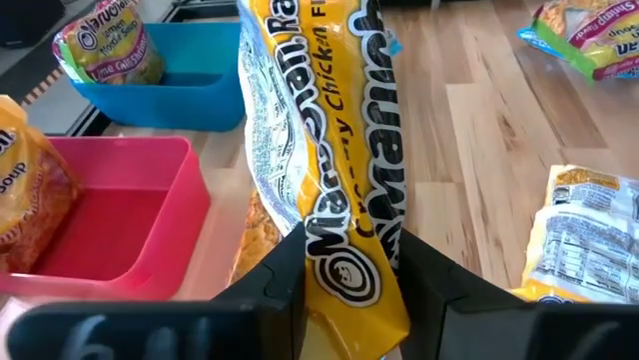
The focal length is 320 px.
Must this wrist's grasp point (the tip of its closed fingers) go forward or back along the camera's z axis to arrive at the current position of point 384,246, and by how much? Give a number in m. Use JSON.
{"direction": "back", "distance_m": 0.035}

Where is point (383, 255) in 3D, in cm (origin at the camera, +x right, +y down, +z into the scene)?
(1.4, 1.6, 7.2)

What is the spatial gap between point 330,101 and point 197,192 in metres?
0.225

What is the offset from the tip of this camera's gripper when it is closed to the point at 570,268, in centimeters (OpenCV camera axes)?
(15.1, 3.6, 9.8)

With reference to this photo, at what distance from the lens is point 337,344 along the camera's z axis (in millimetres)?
73

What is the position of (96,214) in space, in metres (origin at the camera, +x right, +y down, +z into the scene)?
(-0.217, 0.031, 0.309)

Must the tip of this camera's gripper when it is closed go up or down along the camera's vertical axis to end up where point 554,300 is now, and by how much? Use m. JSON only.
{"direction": "down", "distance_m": 0.056}

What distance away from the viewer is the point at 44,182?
278 millimetres

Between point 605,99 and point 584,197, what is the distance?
0.176m

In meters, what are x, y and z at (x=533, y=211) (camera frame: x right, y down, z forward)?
(0.174, 0.024, 0.264)

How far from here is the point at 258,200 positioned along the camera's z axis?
0.256 metres

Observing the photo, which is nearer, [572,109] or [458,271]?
[458,271]

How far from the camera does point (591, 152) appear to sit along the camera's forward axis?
29.2cm

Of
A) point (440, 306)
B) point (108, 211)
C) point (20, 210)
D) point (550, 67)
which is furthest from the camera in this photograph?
point (550, 67)

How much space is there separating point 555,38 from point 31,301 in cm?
55.2

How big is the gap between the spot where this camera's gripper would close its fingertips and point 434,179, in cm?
20.8

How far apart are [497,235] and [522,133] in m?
0.123

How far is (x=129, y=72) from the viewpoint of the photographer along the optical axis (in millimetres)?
369

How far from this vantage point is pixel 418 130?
335 millimetres

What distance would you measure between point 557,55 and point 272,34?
406 mm

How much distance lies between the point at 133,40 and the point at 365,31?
0.393m

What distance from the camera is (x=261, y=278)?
0.218 ft

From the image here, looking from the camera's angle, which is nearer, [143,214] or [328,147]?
[328,147]

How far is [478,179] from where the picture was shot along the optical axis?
11.38 inches

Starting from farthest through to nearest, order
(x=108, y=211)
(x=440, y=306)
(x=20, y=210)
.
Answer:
(x=108, y=211) > (x=20, y=210) > (x=440, y=306)

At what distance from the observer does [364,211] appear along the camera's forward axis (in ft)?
0.241

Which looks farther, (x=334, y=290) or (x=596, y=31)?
(x=596, y=31)
